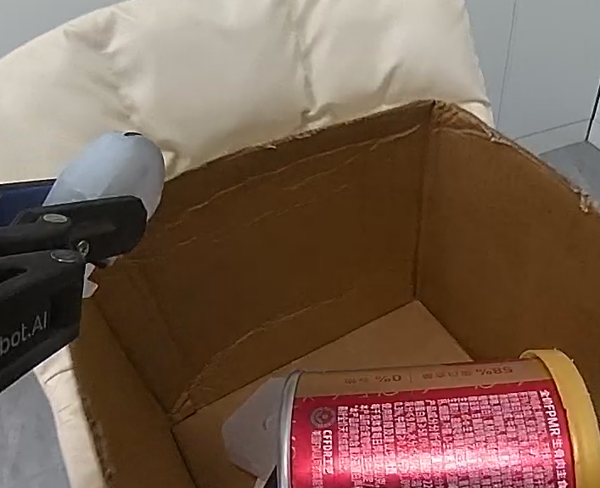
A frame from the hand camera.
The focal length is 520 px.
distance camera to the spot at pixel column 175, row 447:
38.2 centimetres
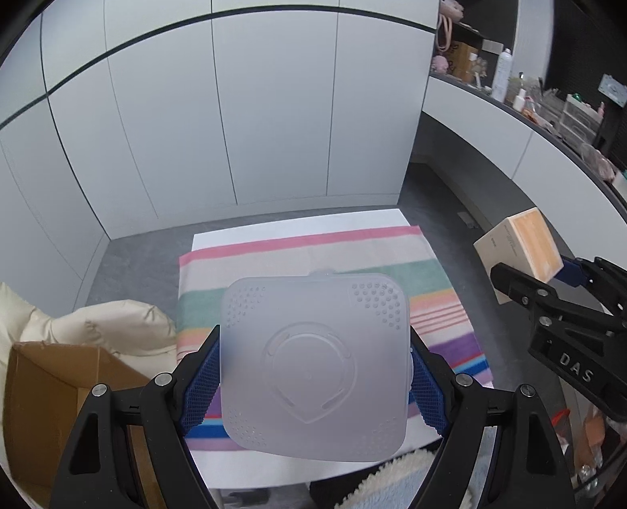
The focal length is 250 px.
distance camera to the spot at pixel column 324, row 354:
8.6 centimetres
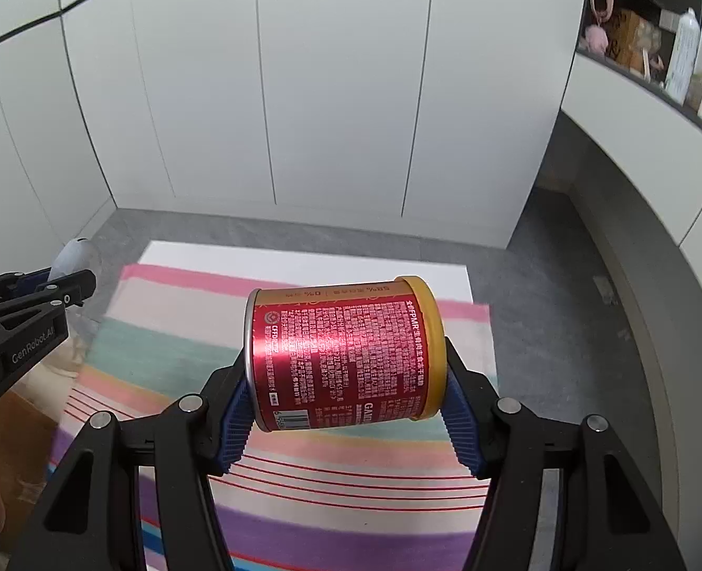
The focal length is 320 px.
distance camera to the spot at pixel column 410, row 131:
87.8 centimetres
